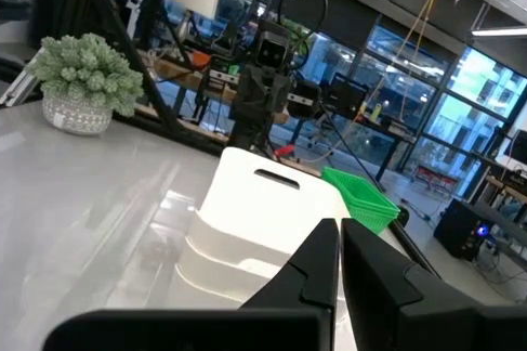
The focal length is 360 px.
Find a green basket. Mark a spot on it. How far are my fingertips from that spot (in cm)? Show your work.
Where the fingertips would meet: at (348, 239), depth ≈ 10.9 cm
Green basket: at (371, 207), depth ≈ 64.4 cm
Forward = object depth - fingertip depth = 64.4 - 10.9 = 53.5 cm
Right of the fingertips ≈ 9.4 cm
Down from the fingertips ≈ 3.2 cm
Distance = √(forward² + right² + down²) = √(53.5² + 9.4² + 3.2²) = 54.4 cm
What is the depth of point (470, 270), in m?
3.452
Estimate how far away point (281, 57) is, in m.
0.575
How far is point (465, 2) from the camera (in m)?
4.258
